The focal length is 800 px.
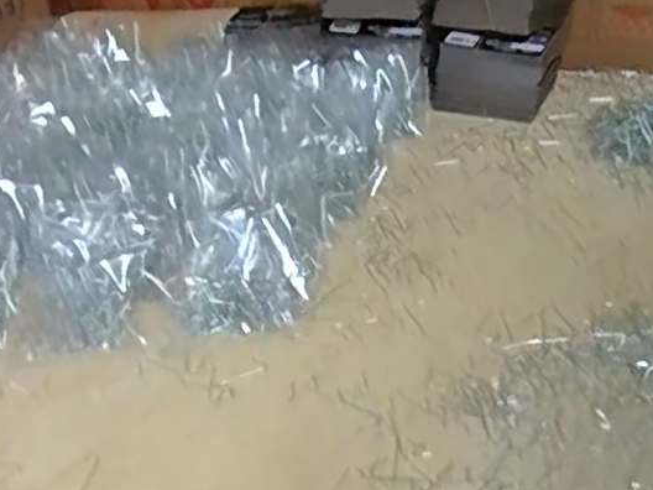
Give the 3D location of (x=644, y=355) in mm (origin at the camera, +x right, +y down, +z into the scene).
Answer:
(193, 67, 488)

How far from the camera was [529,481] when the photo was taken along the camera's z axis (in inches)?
16.82

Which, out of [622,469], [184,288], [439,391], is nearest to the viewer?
[622,469]

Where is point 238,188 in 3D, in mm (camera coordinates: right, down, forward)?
(-65, -41, 592)

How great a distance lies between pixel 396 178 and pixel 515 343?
0.206 metres

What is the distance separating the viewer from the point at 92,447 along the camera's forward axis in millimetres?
474

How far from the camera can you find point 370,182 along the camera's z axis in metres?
0.634

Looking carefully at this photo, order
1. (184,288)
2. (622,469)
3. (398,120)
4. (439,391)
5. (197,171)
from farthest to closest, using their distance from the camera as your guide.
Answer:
(398,120) > (197,171) > (184,288) > (439,391) > (622,469)

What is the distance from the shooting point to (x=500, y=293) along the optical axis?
548 millimetres

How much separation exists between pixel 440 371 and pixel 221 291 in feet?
0.520

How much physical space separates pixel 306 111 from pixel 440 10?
0.169m

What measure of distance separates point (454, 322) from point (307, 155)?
19.0 cm

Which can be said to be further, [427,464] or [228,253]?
[228,253]

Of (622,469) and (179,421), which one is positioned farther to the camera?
(179,421)

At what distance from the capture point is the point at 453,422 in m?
0.461

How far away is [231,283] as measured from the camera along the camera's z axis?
21.57 inches

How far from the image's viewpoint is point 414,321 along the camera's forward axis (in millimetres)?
536

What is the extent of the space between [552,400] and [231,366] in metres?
0.197

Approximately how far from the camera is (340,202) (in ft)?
2.029

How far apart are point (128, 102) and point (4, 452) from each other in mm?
342

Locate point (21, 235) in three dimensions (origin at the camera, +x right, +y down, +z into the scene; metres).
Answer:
(-0.232, -0.007, 0.614)

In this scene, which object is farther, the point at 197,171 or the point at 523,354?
the point at 197,171

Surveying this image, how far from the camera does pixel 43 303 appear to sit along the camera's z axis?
563 mm
